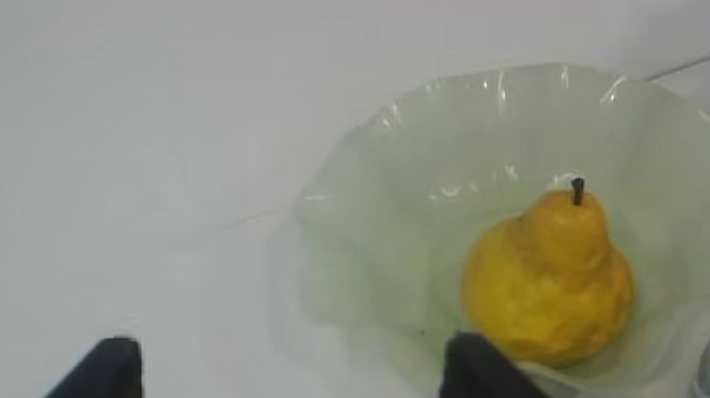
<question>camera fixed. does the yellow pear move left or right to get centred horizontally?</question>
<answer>left</answer>
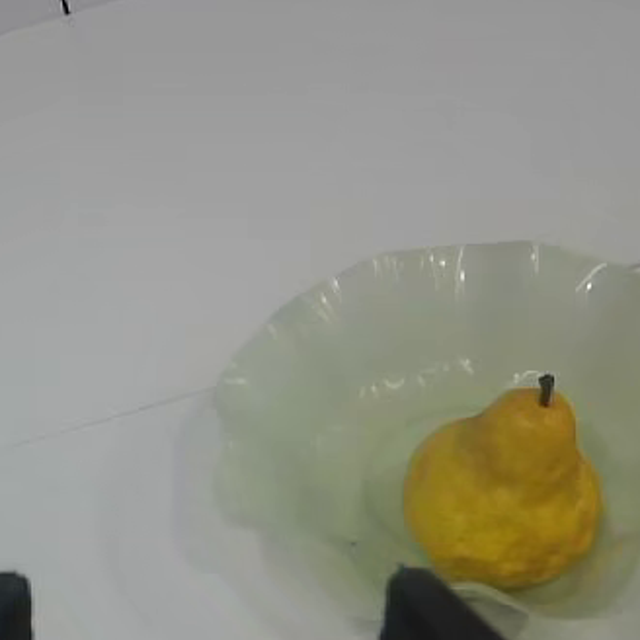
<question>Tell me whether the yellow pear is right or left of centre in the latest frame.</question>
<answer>right</answer>
